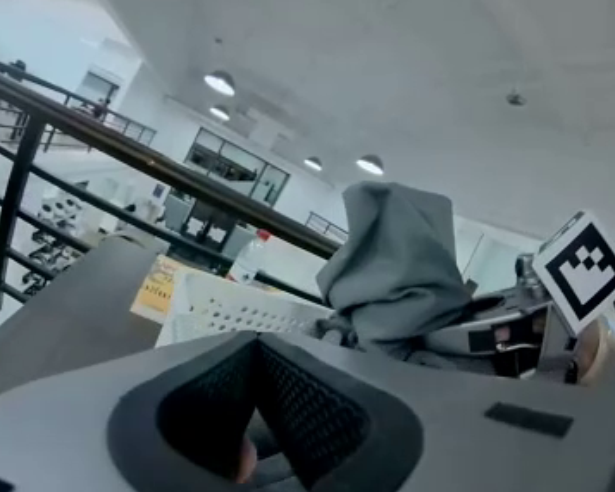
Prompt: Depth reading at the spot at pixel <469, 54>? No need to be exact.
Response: 8ft from the camera.

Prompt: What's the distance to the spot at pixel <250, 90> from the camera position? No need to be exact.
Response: Roughly 17ft.

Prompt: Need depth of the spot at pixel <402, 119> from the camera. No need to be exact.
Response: Maybe 15ft.

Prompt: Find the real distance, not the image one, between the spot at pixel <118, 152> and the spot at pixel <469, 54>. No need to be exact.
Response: I get 13ft.

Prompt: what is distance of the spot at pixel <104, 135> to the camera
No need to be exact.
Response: I'd estimate 2ft.

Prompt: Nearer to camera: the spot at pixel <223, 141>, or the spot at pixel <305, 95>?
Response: The spot at pixel <305, 95> sits closer.

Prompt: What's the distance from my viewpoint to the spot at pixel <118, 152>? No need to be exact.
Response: Somewhere near 2ft.

